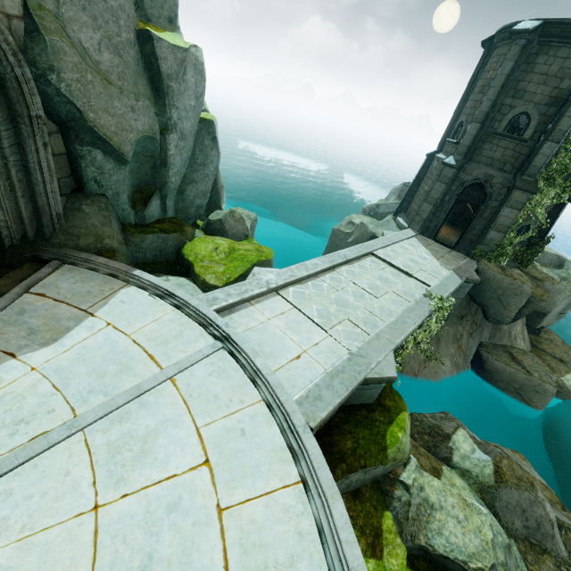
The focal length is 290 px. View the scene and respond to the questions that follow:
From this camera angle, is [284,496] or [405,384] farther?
[405,384]

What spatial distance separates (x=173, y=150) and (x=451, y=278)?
38.6 feet

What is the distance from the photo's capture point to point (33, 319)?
565cm

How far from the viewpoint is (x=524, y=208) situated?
14.2m

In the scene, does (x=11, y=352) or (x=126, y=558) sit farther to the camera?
(x=11, y=352)

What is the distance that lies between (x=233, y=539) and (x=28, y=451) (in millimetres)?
3006

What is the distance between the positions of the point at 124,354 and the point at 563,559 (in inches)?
498

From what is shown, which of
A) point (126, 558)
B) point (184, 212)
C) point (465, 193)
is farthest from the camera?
point (465, 193)

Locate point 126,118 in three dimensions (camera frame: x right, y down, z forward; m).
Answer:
(-4.03, -4.24, 7.23)

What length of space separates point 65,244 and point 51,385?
14.1 ft

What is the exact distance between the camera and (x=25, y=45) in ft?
17.7

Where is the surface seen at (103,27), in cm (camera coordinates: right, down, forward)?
(-408, -578, 639)

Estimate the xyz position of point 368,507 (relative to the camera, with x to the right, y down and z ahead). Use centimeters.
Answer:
(176, 474, 610)

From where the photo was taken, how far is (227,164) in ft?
226

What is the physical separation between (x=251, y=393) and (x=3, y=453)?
354 cm

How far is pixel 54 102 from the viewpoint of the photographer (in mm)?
5980

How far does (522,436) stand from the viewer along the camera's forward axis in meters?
15.8

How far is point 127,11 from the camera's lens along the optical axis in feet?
22.3

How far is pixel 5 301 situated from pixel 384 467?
8.80m

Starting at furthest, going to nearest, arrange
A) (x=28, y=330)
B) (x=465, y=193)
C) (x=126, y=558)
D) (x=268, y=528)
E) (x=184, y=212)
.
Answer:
(x=465, y=193)
(x=184, y=212)
(x=28, y=330)
(x=268, y=528)
(x=126, y=558)

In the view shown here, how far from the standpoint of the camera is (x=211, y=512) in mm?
3850

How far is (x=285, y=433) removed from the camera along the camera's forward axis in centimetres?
495

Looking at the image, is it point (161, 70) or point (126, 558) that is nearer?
point (126, 558)
